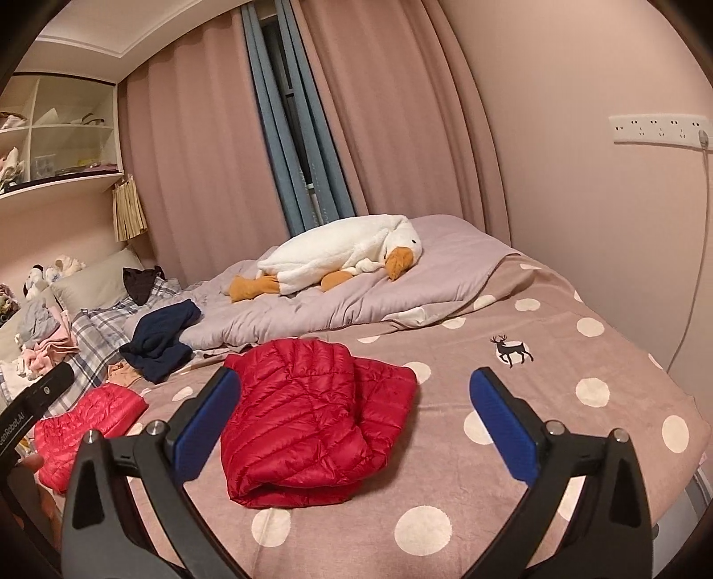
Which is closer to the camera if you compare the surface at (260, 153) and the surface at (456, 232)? the surface at (456, 232)
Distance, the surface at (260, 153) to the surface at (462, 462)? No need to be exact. 1614 millimetres
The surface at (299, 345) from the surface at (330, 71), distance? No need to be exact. 1499 millimetres
